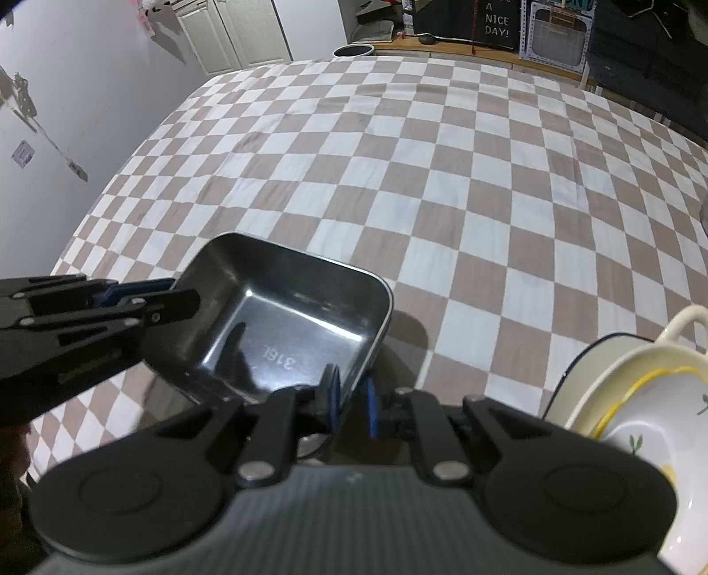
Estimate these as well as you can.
Input: Depth estimate for point column 96, row 193, please.
1: 2681 millimetres
2: 1362 millimetres
3: 691 millimetres
Output: 3
Input: Can you measure point column 96, row 193 to point column 275, row 504?
1: 1030 millimetres
2: 1899 millimetres
Output: 1
Input: Range to point column 275, row 504?
1: 110 millimetres
2: 48 millimetres
3: 73 millimetres
Output: 2
Input: Checking: how far is point column 566, row 299 from my camera right now?
1: 416 millimetres
2: 203 millimetres
3: 99 millimetres
4: 854 millimetres
Output: 2
Input: How much is the distance from point column 280, row 142 to point column 421, row 458?
1: 713 millimetres
2: 182 millimetres
3: 360 millimetres
Output: 3
Input: If I'm looking through this camera, how far away is point column 310, row 368?
1: 187 millimetres
2: 104 millimetres
Output: 1
